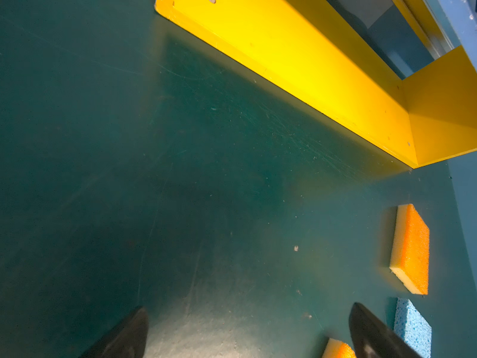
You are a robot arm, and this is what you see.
After a horizontal flip (left swapped with right), which half of the image would the orange sponge @ (x=410, y=248) be in, right or left?
Left.
Which side should I shove the blue sponge @ (x=412, y=328) from, left or right, so it slides out of the frame across the closer side edge?
Left.
